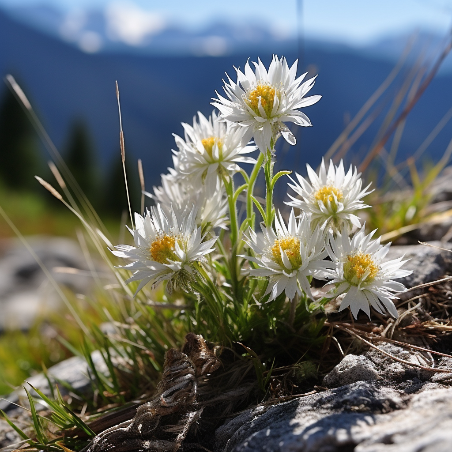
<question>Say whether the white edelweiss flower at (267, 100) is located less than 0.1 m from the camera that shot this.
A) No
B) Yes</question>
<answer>A) No</answer>
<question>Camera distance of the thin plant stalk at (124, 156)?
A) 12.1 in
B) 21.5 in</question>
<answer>A) 12.1 in</answer>
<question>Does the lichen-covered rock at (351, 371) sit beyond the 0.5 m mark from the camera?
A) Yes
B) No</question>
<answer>B) No</answer>
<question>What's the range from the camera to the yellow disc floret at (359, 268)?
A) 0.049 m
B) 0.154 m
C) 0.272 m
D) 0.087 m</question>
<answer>C) 0.272 m</answer>
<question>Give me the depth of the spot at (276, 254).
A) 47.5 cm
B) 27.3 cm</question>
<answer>B) 27.3 cm</answer>
